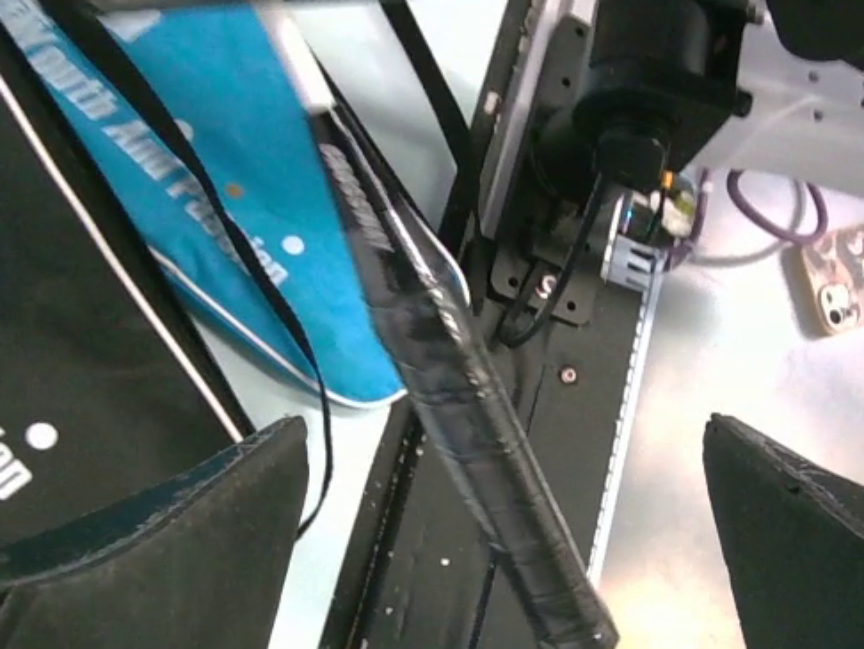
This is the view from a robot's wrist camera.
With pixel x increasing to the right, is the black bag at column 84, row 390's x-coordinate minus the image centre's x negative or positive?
negative
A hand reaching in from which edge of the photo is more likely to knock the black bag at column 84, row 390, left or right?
left
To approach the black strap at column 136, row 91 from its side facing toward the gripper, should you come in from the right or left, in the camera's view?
right
